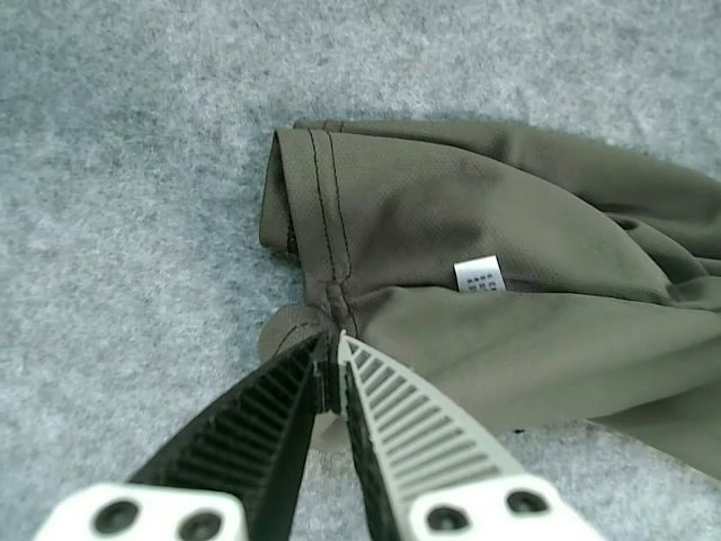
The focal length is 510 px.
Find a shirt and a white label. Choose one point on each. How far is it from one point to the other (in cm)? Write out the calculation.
Shirt: pixel (473, 225), depth ≈ 19.8 cm
White label: pixel (481, 274), depth ≈ 20.3 cm
Difference in the image plane ≈ 1.9 cm
Depth difference = 20.3 - 19.8 = 0.5 cm
Total distance = sqrt(difference in the image plane^2 + depth difference^2) = sqrt(1.9^2 + 0.5^2) = 2.0 cm
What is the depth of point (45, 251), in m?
0.200
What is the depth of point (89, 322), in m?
0.206
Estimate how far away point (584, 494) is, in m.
0.244
